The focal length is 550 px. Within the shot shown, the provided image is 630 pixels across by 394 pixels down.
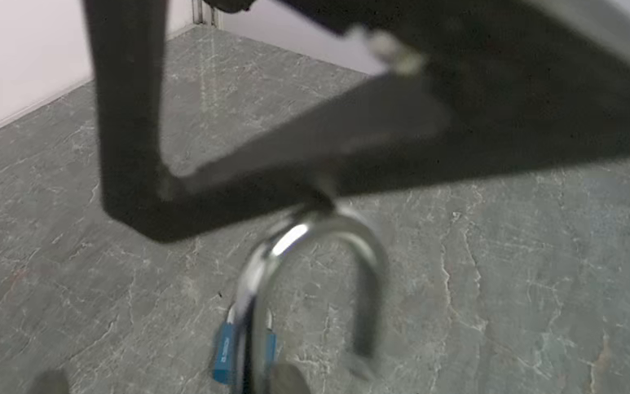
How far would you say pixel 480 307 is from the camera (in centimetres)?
45.8

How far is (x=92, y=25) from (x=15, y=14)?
2.104 ft

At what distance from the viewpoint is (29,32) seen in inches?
23.73

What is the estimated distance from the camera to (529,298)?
468 mm

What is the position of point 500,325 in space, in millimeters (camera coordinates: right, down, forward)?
(117, 76, 448)

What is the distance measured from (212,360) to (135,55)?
35.6 centimetres

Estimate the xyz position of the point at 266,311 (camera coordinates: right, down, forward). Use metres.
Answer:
(-0.009, 0.017, 0.094)

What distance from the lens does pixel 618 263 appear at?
1.657ft

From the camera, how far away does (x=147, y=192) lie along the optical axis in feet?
0.290

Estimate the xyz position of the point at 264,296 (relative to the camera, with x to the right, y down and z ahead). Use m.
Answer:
(-0.009, 0.014, 0.093)

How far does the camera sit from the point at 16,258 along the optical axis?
0.435 m

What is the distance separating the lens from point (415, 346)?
425 millimetres

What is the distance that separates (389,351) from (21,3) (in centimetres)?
52.5

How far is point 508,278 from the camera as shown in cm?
48.1

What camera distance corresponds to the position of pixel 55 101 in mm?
626
